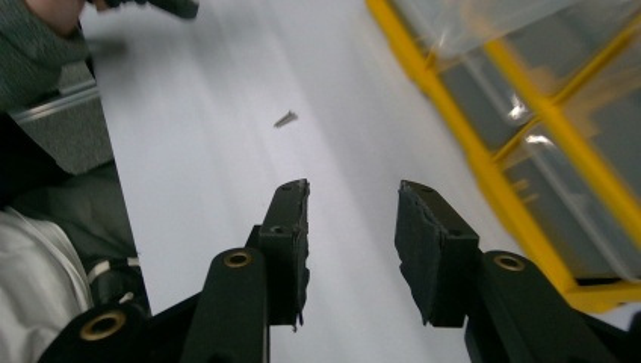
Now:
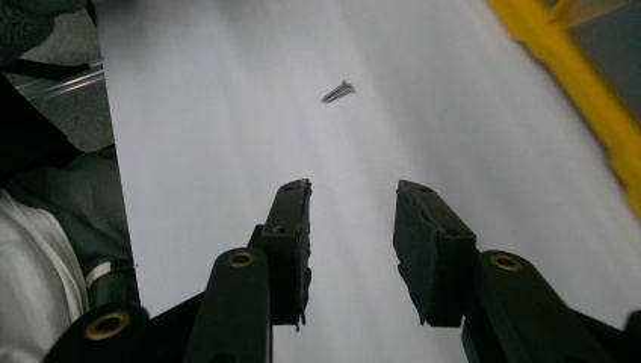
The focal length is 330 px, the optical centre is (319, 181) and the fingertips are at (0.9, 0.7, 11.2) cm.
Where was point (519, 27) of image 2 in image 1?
[410, 71]
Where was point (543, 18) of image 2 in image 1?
[422, 66]
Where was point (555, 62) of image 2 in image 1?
[433, 96]
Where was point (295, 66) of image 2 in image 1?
[253, 99]
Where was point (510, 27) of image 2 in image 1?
[406, 70]
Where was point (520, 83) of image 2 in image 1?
[414, 110]
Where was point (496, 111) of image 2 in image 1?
[398, 130]
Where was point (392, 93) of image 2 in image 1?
[325, 119]
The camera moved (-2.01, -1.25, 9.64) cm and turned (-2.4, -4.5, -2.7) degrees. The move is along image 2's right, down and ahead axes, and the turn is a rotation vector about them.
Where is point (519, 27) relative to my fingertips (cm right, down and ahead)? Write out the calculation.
Match in image 1: (410, 71)
Lens distortion: small
Without the rotation = (410, 71) rotated by (2.4, 4.5, 2.7) degrees = (446, 58)
Parallax in x = 446 - 519 = -73 px
Pixels from centre = 446 - 319 = 127 px
Depth = (focal length * move right - pixels from centre * move ahead) / parallax = (330 * (-2.01) - 127 * 9.64) / (-73) = (-663.3 - 1224.28) / (-73) = -1887.58 / (-73) = 25.9 cm
Right of the camera ≈ 15.9 cm
Down from the camera ≈ -12.1 cm
Offset = (right, down, depth) - fingertips = (15.9, -12.1, 25.9) - (0.9, 0.7, 11.2) = (15.0, -12.8, 14.7) cm
Would closing now pinch that exact spot? no
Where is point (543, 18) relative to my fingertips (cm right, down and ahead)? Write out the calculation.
Match in image 1: (422, 66)
Lens distortion: small
Without the rotation = (422, 66) rotated by (2.4, 4.5, 2.7) degrees = (459, 52)
Parallax in x = 459 - 543 = -84 px
Pixels from centre = 459 - 319 = 140 px
Depth = (focal length * move right - pixels from centre * move ahead) / parallax = (330 * (-2.01) - 140 * 9.64) / (-84) = (-663.3 - 1349.6) / (-84) = -2012.9 / (-84) = 24.0 cm
Right of the camera ≈ 16.5 cm
Down from the camera ≈ -11.9 cm
Offset = (right, down, depth) - fingertips = (16.5, -11.9, 24.0) - (0.9, 0.7, 11.2) = (15.6, -12.6, 12.8) cm
Would closing now pinch that exact spot? no
